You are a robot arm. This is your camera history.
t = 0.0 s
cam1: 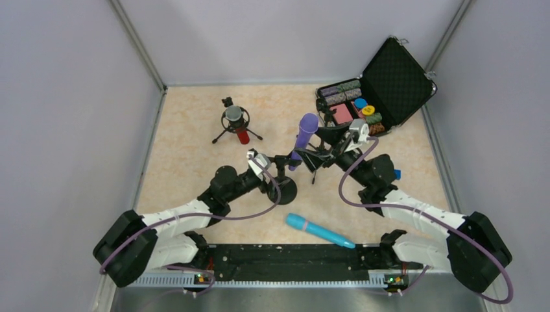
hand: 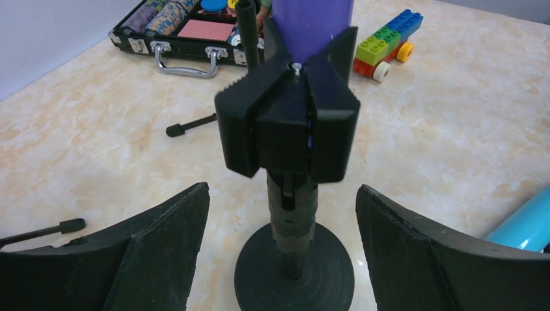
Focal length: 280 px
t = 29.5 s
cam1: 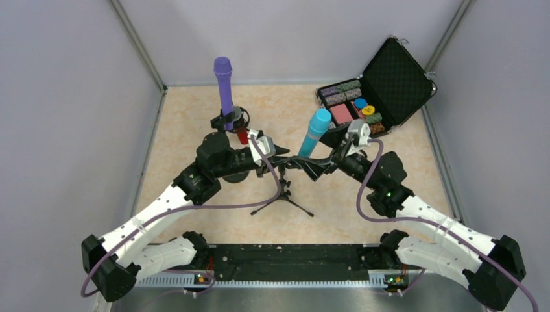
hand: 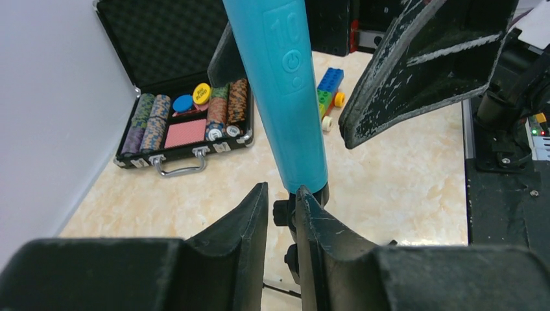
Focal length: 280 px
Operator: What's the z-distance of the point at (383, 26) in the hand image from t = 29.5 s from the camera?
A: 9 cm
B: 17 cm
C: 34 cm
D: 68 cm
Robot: B
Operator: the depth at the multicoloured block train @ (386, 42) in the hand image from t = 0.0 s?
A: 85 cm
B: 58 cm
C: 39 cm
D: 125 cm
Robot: C
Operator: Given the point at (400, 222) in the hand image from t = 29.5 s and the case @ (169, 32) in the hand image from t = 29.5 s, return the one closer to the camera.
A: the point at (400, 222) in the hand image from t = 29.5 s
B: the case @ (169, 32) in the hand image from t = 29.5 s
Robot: A
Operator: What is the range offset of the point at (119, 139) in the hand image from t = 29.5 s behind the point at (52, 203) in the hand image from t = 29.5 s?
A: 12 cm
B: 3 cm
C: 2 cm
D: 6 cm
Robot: A
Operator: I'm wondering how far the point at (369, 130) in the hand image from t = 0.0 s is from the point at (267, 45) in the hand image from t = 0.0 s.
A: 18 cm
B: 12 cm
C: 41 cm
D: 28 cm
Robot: D
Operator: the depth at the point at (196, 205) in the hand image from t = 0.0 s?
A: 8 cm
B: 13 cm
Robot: B
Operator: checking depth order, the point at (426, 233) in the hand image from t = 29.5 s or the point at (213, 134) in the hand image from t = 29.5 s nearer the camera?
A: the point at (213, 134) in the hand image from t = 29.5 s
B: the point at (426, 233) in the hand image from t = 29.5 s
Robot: B
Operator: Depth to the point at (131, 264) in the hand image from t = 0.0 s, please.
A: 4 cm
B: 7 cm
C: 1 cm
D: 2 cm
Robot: B
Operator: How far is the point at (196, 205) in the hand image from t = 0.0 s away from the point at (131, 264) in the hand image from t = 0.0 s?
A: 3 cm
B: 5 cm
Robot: B
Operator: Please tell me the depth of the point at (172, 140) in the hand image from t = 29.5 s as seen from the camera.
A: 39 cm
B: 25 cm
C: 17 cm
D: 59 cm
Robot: D
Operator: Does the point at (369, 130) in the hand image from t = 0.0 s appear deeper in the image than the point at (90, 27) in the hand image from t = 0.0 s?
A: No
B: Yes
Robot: A
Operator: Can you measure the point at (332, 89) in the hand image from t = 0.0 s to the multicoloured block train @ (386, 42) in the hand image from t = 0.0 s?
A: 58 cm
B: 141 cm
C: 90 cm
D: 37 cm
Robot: D
